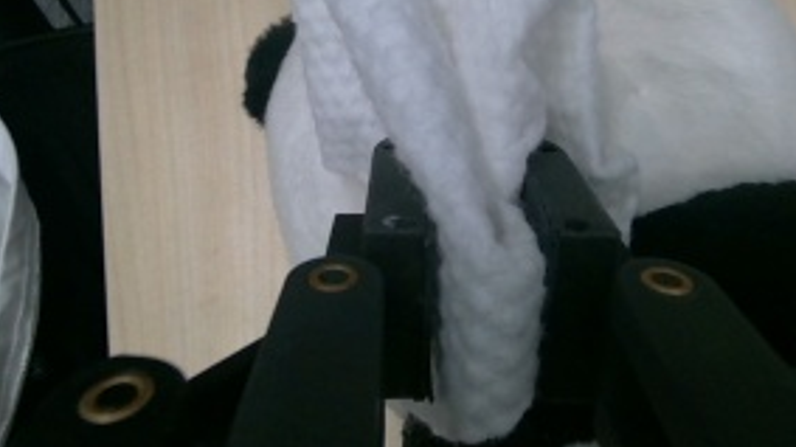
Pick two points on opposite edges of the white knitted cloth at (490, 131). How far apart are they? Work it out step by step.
Actual size ≈ 4.9 cm
Endpoints: (324, 163), (597, 112)
Size in pixels = √((597 − 324)² + (163 − 112)²) = 278 px
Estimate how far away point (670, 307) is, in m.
0.064
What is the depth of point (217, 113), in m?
0.234
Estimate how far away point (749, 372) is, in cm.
5.5
